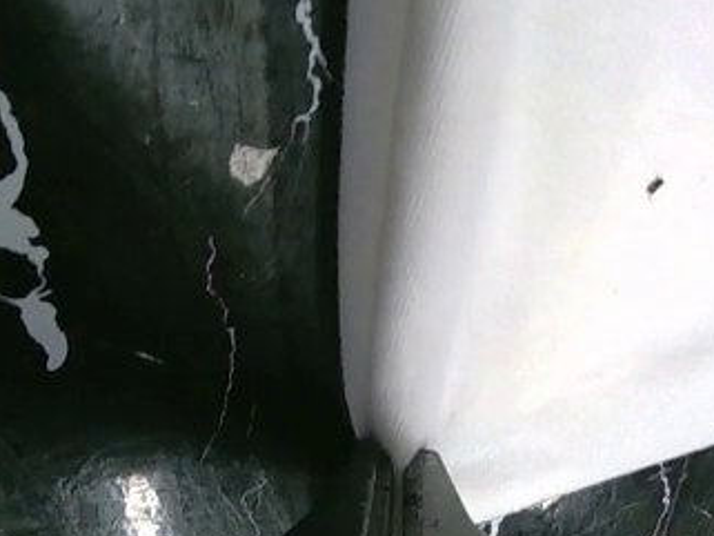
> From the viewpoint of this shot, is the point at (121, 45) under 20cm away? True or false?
True.
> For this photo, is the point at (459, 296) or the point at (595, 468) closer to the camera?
point at (459, 296)
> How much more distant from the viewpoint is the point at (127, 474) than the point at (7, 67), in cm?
3.1
